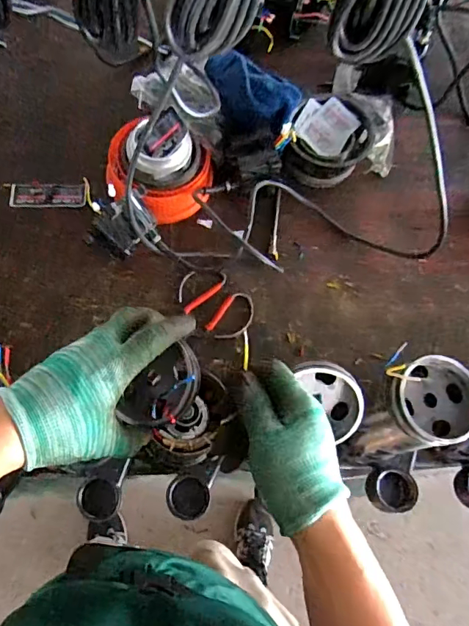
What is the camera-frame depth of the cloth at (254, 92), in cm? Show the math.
Opposite edges: (204, 67), (292, 117)
Actual size parallel to the image plane ≈ 15.3 cm
Size in pixels = √((292 - 204)² + (117 - 67)²) = 101 px
Focal length ≈ 460 px
Depth = focal length × actual size / size in pixels = 460 × 15.3 / 101 = 69.7 cm
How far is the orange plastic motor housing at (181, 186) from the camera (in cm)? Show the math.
Opposite edges: (111, 138), (212, 185)
Actual size parallel to the image plane ≈ 16.8 cm
Size in pixels = √((212 - 111)² + (185 - 138)²) = 111 px
Depth = focal length × actual size / size in pixels = 460 × 16.8 / 111 = 69.6 cm
